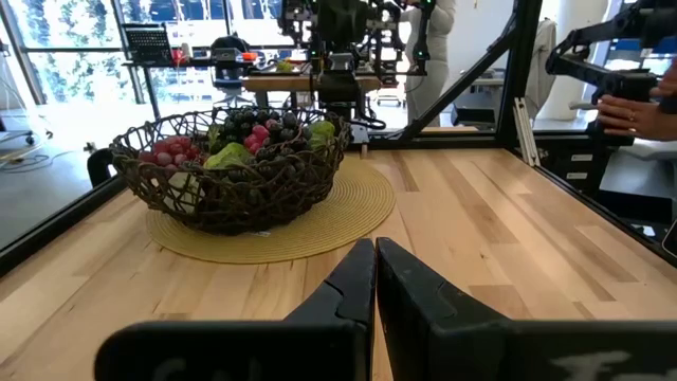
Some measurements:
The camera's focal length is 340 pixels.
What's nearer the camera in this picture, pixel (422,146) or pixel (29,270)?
pixel (29,270)
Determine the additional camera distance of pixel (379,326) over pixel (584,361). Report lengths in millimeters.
261mm
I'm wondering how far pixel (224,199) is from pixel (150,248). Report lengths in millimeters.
124mm
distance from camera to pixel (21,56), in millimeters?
3817mm
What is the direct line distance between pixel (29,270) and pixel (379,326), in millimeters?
387mm
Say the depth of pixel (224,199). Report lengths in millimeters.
374mm
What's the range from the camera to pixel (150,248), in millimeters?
411mm
